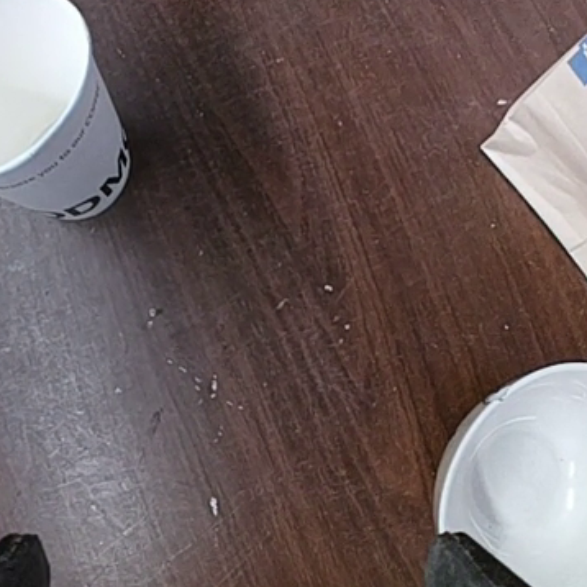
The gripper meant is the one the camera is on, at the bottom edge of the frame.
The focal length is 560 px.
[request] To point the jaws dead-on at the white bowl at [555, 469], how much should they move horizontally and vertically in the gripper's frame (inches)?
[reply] right 6.5, down 3.9
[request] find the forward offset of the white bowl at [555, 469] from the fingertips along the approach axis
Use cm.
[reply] 11.6
